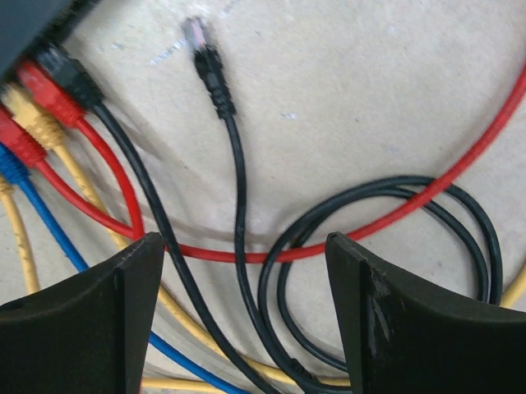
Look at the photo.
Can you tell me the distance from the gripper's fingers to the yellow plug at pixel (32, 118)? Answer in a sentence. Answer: The distance from the fingertips to the yellow plug at pixel (32, 118) is 123 millimeters.
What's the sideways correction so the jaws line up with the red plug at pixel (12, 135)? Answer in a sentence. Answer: Laterally, the red plug at pixel (12, 135) lies away from the gripper tips by 114 millimeters left.
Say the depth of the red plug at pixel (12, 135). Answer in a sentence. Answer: The red plug at pixel (12, 135) appears at a camera distance of 174 millimeters.
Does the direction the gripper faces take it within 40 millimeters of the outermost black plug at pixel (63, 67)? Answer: no
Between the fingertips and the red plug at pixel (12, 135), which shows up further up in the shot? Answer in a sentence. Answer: The red plug at pixel (12, 135) is further up in the shot.
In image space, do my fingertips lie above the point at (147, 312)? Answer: Yes.
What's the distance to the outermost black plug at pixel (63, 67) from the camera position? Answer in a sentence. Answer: The outermost black plug at pixel (63, 67) sits 161 millimeters from the camera.
